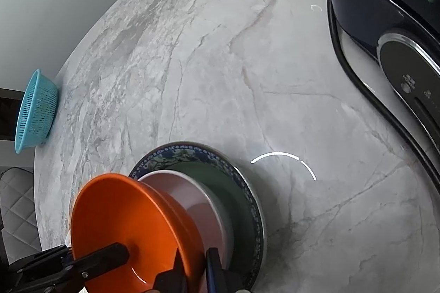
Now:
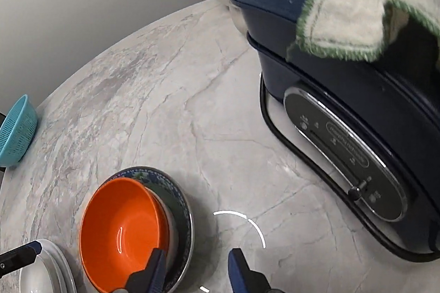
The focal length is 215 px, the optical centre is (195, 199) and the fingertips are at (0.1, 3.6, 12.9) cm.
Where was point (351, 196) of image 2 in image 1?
out of view
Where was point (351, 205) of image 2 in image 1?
out of view
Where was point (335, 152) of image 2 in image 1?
out of view
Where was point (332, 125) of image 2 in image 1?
out of view
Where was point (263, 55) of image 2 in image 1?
out of view
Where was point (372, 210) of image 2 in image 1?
out of view
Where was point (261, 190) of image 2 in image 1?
[346, 170]
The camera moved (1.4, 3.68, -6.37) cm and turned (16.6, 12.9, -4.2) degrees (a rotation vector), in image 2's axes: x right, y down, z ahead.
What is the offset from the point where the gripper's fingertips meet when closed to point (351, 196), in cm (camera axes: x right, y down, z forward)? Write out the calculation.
Match in image 1: out of view, so can't triangulate
Estimated depth ~ 15.4 cm
Right of the camera ~ 13.8 cm
Down from the camera ~ -0.3 cm
From the fingertips = (right, down, depth) - fingertips = (13.8, -0.3, 15.4) - (0.1, 3.6, 12.9) = (13.7, -3.9, 2.5) cm
Would closing now pinch that exact spot? no
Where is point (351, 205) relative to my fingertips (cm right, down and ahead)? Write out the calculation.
Match in image 1: out of view, so can't triangulate
Estimated depth ~ 15.8 cm
Right of the camera ~ 14.3 cm
Down from the camera ~ 0.5 cm
From the fingertips = (right, down, depth) - fingertips = (14.3, 0.5, 15.8) - (0.1, 3.6, 12.9) = (14.2, -3.1, 2.9) cm
Would closing now pinch that exact spot? no
